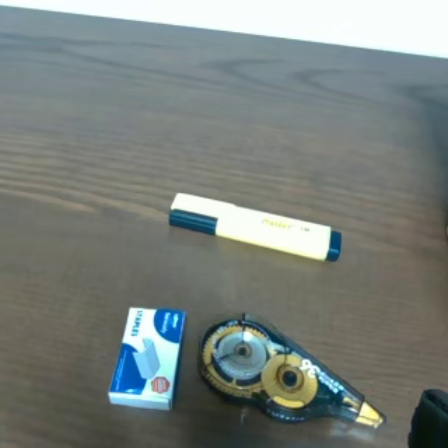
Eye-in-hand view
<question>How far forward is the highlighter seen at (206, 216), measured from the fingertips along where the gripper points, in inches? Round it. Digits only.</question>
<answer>9</answer>
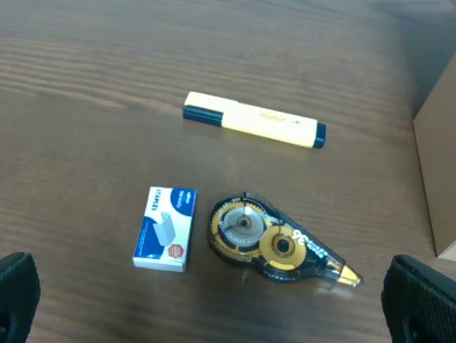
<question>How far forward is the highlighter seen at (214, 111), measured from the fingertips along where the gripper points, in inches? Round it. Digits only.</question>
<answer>9</answer>
